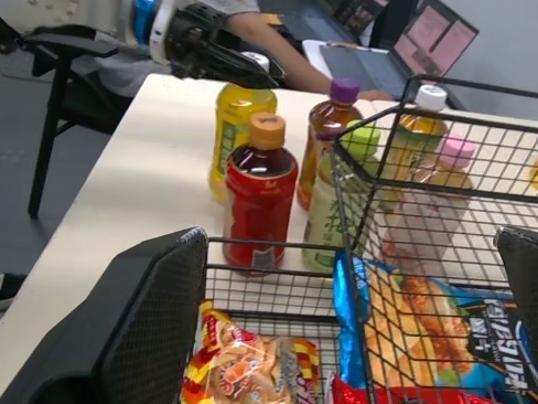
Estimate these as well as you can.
- To crop this photo so the laptop stays in but the orange cap at (267, 127) is cut off, which side should I trim from, right or left?
- left
- If a spotlight sweeping sideways lit the orange cap at (267, 127) first and then the white cap at (431, 98), which way was it moving, right or left?
- right
- Turn the image a quarter turn anticlockwise: which of the laptop or the orange cap at (267, 127) is then nearer the right-hand edge?
- the orange cap
- In OpenGL-style texture coordinates with v = 0 at the bottom of the image, which has the greater v, the laptop or the orange cap at (267, 127)?
- the laptop
- If this picture were projected onto a screen, which side would the laptop be on for the audience in front: right or left?
- right
- If an editor dragged the two together until they overlapped, respecting occlusion by depth, which of the laptop or the orange cap at (267, 127) would stay fully visible?
- the orange cap
